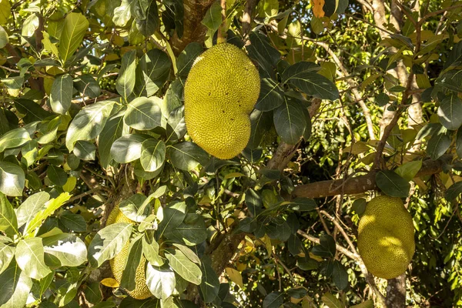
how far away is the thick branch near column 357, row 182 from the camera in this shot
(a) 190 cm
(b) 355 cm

(b)

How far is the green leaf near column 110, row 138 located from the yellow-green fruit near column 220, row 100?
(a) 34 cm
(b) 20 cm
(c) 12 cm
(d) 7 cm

(a)

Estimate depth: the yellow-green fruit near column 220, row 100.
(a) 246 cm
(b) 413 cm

(a)

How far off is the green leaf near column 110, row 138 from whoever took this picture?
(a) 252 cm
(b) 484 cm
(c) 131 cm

(a)

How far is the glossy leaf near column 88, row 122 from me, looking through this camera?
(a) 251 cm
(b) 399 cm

(a)

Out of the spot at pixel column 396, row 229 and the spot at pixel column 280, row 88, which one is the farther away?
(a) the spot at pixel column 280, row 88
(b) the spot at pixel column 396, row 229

(b)

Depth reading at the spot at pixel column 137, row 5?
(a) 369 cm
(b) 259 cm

(b)

